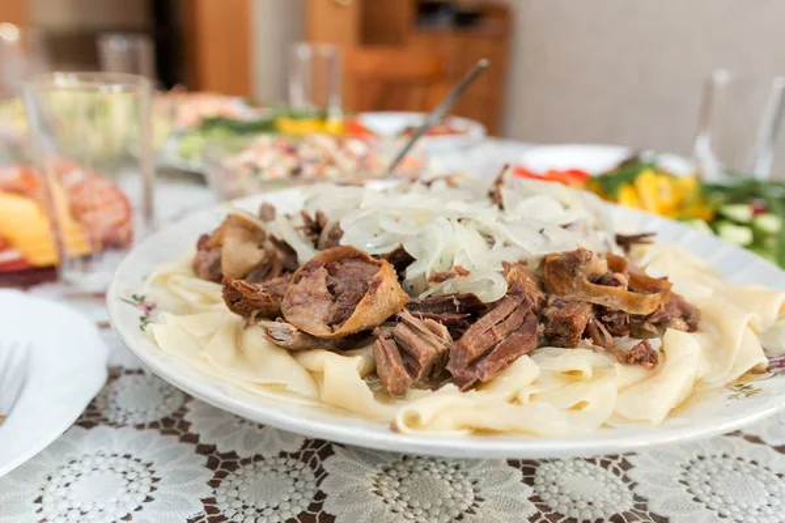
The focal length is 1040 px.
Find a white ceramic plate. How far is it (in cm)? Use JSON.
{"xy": [593, 158], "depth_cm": 110.1}
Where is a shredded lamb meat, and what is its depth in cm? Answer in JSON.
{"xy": [342, 293], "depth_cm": 57.7}
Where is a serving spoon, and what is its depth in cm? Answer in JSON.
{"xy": [440, 111], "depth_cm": 80.3}
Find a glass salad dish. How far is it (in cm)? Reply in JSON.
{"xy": [300, 162], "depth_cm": 88.0}
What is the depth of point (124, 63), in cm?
119.9
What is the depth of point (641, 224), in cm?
74.6
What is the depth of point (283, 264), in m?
0.637
